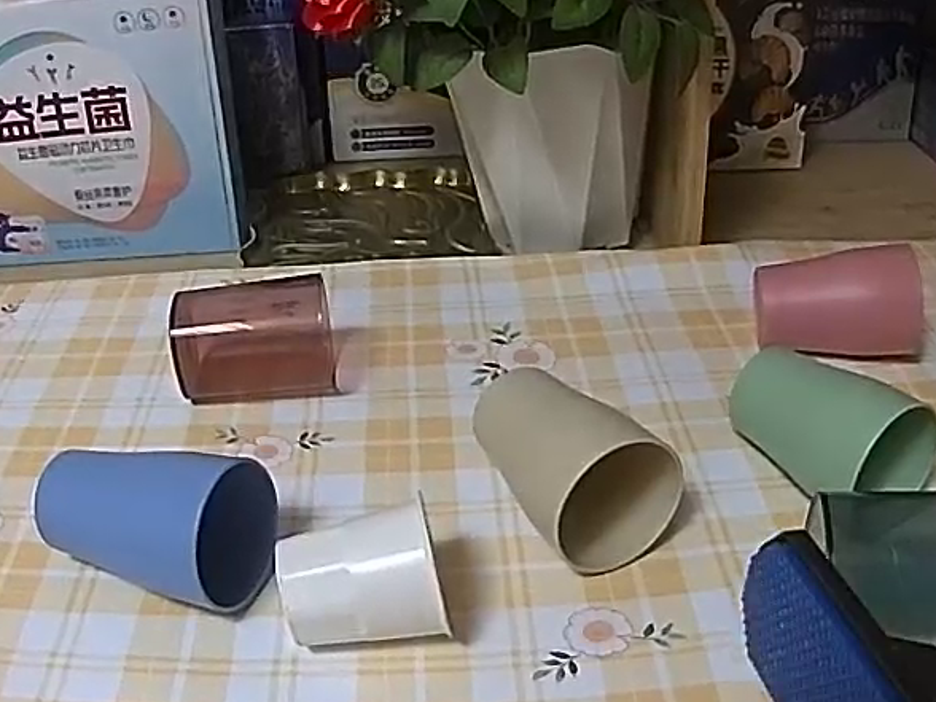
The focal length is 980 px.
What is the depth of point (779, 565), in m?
0.104
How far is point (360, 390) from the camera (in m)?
0.593
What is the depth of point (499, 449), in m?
0.475
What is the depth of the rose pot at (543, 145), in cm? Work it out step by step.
Actual size ≈ 13.5 cm
Opposite edges: (469, 165), (644, 139)
Size in the image = √((644 - 469)² + (165 - 139)²) = 177 px
Distance = focal length × actual size / size in the image = 980 × 13.5 / 177 = 74.7 cm
